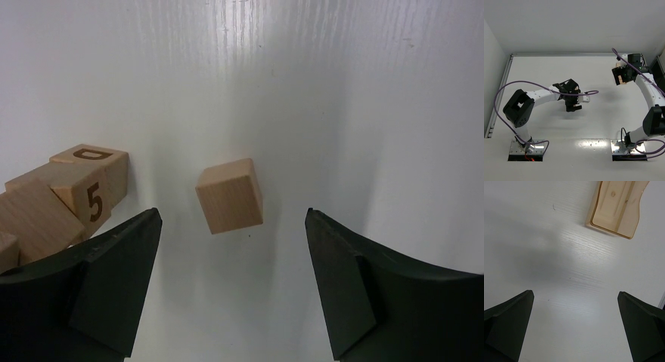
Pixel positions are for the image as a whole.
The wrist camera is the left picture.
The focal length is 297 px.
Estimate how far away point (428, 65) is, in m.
0.151
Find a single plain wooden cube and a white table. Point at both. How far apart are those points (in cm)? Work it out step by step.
Single plain wooden cube: pixel (229, 194), depth ~ 15.2 cm
White table: pixel (340, 91), depth ~ 15.8 cm
Difference across the image ~ 8.1 cm
Depth difference = 15.8 - 15.2 = 0.6 cm
Distance = sqrt(difference across the image**2 + depth difference**2) = sqrt(8.1**2 + 0.6**2) = 8.1 cm
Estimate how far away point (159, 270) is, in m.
0.208
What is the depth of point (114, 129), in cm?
17.2
